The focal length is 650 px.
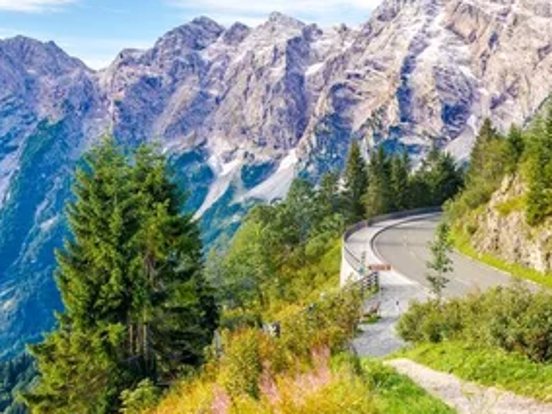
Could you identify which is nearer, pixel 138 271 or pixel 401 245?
pixel 138 271

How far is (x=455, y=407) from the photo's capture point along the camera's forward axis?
12.5 metres

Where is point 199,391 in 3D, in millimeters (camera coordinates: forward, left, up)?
(14854, 1569, -3963)

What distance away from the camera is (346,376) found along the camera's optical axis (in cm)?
935

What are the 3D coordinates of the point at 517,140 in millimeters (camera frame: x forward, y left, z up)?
(57729, -22438, 6090)

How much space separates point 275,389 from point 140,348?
23624mm

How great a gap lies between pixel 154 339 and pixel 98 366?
117 inches

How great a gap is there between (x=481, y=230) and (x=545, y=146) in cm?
1268

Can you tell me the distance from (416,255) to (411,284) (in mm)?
12496

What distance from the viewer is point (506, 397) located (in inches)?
523

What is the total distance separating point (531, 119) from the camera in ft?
176

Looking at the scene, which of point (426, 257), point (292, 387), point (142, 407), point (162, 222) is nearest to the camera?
point (292, 387)

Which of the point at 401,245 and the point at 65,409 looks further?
the point at 401,245

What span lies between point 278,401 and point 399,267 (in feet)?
139

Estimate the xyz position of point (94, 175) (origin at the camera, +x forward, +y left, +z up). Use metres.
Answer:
(29.63, 7.55, 1.38)

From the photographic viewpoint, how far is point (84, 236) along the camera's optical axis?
1163 inches

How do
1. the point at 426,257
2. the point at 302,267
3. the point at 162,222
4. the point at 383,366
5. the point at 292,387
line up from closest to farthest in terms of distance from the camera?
the point at 292,387, the point at 383,366, the point at 162,222, the point at 426,257, the point at 302,267

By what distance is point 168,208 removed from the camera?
29.9 metres

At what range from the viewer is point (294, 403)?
6383 millimetres

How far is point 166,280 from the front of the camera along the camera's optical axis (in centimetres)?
3020

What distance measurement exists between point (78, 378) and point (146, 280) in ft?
14.7

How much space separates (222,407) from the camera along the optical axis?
7.19 meters

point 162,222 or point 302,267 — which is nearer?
point 162,222
